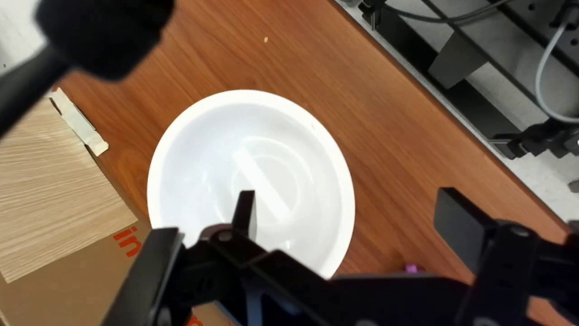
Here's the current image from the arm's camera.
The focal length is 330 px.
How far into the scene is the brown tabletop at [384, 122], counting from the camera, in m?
0.339 m

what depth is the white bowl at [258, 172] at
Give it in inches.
14.9 in

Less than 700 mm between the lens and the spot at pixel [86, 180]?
Yes

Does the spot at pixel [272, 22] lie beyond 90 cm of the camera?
No

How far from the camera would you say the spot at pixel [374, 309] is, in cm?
7.6 cm

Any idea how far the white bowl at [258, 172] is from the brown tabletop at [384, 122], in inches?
5.8 in

